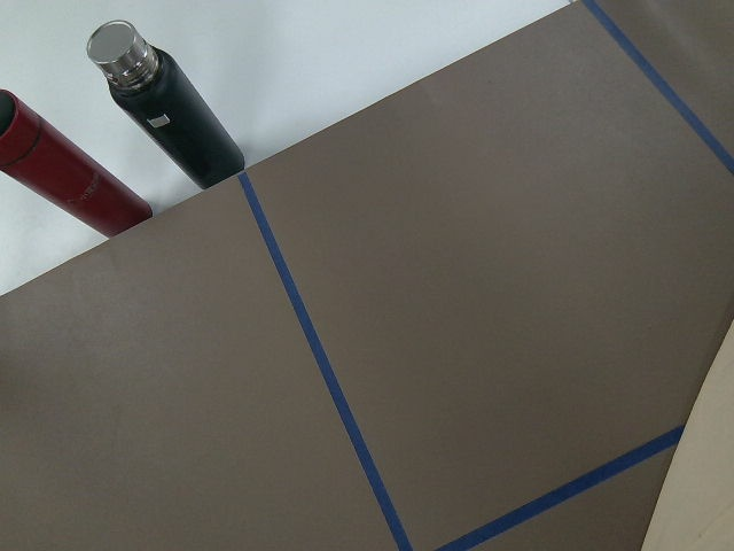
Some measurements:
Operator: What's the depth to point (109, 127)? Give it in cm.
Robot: 71.2
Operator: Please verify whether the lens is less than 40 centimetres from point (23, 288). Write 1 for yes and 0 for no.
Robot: 0
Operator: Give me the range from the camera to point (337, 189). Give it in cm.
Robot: 52.9
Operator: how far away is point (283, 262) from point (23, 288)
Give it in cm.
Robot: 28.2
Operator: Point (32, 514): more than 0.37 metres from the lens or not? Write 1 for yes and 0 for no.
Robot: 1
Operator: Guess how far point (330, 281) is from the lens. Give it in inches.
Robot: 19.7
